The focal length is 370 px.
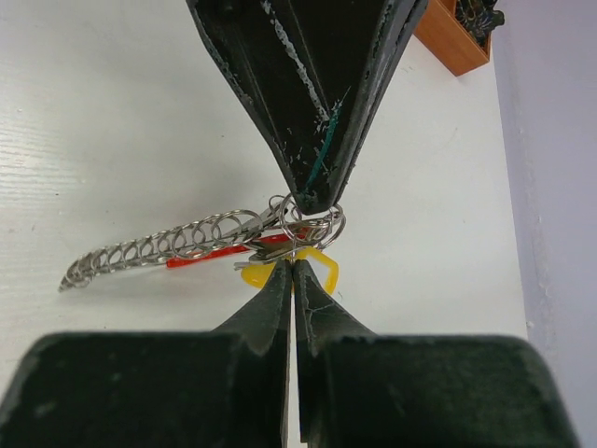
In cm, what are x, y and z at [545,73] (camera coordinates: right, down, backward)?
(39.2, -24.1, -57.2)

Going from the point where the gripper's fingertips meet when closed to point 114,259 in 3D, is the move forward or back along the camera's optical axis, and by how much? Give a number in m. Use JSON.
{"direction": "forward", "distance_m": 0.082}

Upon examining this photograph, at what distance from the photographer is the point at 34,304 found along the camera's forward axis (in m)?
0.20

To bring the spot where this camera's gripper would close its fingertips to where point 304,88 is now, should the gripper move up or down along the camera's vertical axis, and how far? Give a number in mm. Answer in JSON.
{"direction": "up", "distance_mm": 60}

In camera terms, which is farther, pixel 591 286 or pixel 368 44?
pixel 591 286

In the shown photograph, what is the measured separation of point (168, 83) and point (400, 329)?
0.32 meters

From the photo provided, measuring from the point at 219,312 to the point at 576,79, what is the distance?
0.61 meters

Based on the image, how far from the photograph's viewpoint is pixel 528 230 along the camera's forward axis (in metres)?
0.59

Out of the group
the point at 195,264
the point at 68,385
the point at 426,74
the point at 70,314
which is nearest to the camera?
the point at 68,385

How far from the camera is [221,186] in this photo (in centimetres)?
28.3

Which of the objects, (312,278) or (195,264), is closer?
(312,278)

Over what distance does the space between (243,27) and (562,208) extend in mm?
611

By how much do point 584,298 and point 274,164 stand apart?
1.689 ft

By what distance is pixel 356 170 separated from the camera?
14.86 inches

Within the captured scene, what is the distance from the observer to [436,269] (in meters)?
0.44

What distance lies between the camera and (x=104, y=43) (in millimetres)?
244

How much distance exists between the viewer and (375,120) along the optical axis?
40.5cm

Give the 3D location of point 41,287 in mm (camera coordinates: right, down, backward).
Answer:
(-148, 35, -207)

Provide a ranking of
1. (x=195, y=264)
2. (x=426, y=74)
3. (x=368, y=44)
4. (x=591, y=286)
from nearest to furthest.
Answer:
(x=368, y=44) → (x=195, y=264) → (x=426, y=74) → (x=591, y=286)

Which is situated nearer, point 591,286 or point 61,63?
point 61,63

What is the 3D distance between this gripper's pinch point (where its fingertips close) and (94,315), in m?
0.15

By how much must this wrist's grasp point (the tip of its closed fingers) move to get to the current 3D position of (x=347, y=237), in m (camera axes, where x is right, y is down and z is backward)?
(0.050, -0.005, -0.207)

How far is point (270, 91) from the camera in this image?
11.9cm

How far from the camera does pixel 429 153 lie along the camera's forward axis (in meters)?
0.46

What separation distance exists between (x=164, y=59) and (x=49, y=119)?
9.2 cm

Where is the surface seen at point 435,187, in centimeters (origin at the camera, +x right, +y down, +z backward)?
(17.3, -4.8, -46.0)

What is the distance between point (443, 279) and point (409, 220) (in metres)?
0.09
